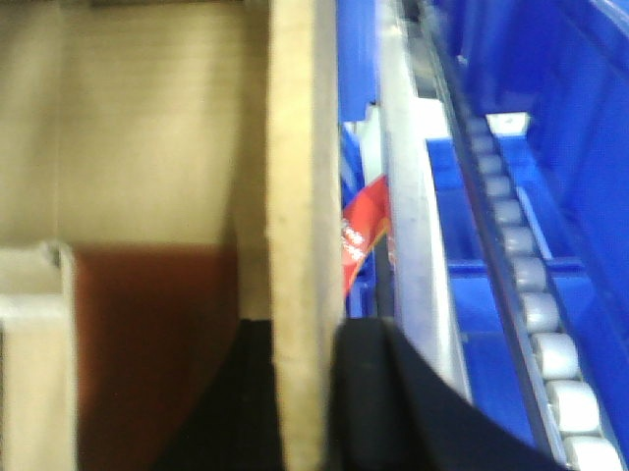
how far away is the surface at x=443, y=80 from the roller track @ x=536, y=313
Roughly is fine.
The roller track @ x=536, y=313 and the surface at x=443, y=80 sit about 32 centimetres from each other.

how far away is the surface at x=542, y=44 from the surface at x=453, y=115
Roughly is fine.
The surface at x=453, y=115 and the surface at x=542, y=44 sit about 13 centimetres from each other.

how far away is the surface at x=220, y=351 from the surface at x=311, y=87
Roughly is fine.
The surface at x=311, y=87 and the surface at x=220, y=351 sit about 20 centimetres from each other.

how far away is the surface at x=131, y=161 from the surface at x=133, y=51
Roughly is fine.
The surface at x=133, y=51 and the surface at x=131, y=161 sit about 6 centimetres from each other.

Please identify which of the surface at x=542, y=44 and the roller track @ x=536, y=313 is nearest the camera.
Comparing the surface at x=542, y=44 with the roller track @ x=536, y=313, the nearer to the camera is the roller track @ x=536, y=313.

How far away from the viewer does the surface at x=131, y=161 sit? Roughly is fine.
The surface at x=131, y=161 appears at a camera distance of 27 centimetres.

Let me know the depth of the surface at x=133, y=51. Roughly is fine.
Relative to the camera, the surface at x=133, y=51 sits at a depth of 28 centimetres.

